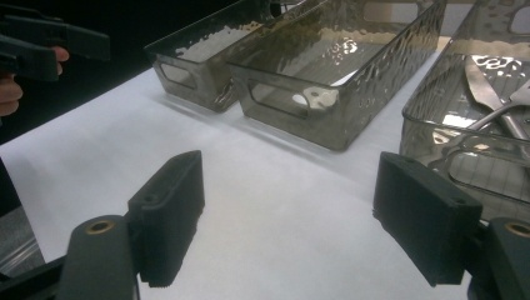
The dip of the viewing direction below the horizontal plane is 41 deg.
